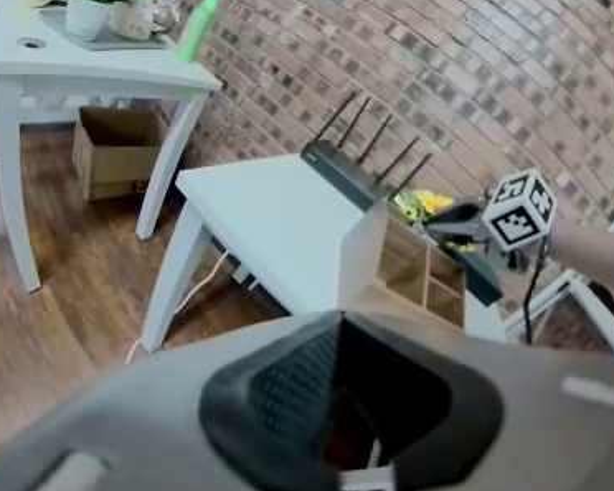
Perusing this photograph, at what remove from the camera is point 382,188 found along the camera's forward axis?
2.229 ft

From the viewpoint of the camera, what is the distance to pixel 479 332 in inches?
20.89

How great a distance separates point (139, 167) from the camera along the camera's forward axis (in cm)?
101.6

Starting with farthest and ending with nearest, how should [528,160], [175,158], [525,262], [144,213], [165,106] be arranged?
[165,106] > [144,213] > [175,158] > [528,160] > [525,262]

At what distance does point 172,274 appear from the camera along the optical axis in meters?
0.501

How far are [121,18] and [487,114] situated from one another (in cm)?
107.6

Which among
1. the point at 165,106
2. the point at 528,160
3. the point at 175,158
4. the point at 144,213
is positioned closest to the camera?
the point at 528,160

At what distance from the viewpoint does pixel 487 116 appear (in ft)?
1.858

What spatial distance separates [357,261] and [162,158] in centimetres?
76.6

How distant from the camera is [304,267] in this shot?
35.8cm

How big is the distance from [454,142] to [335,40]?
52.8 centimetres

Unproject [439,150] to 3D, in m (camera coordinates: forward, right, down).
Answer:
(0.670, 0.416, -0.285)

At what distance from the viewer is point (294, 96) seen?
78.9 centimetres

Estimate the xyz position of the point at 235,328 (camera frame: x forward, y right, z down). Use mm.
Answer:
(1040, -299, 353)

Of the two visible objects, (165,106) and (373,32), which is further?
(165,106)

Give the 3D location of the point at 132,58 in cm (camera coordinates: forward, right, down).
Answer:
(42.2, -43.0, -41.7)

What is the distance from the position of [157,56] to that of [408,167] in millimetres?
820

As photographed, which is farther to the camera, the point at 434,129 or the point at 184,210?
the point at 434,129

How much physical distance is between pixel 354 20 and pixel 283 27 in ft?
0.907

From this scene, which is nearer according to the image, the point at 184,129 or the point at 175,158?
the point at 184,129

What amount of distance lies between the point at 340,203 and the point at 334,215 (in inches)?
2.61

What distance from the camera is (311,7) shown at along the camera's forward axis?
625 millimetres

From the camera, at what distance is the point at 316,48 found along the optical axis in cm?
68.5
